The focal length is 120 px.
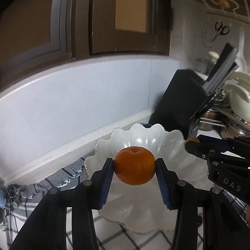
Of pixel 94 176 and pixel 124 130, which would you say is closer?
pixel 94 176

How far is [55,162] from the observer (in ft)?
0.909

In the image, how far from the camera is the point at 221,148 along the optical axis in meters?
0.123

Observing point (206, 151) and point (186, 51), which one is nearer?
point (206, 151)

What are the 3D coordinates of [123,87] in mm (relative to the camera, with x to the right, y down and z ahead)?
(-5, -108, 326)

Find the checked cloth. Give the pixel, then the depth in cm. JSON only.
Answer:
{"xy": [58, 179], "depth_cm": 26.2}

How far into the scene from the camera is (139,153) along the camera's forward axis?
114 millimetres

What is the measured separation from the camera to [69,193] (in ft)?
0.215

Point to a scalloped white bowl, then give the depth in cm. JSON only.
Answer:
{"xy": [174, 142], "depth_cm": 31.1}

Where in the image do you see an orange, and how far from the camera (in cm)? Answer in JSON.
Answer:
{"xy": [134, 165], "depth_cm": 10.4}

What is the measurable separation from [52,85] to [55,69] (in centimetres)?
4.7

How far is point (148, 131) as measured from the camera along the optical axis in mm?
337

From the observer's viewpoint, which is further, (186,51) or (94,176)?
(186,51)

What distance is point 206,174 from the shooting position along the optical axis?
8.02 inches

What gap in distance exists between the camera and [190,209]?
45 mm

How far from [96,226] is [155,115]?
1.199ft

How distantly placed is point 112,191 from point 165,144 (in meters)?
0.194

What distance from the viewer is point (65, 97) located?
241 millimetres

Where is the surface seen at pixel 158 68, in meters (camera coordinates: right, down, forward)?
(0.113, -0.197, 0.366)

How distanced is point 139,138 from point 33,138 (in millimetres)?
291
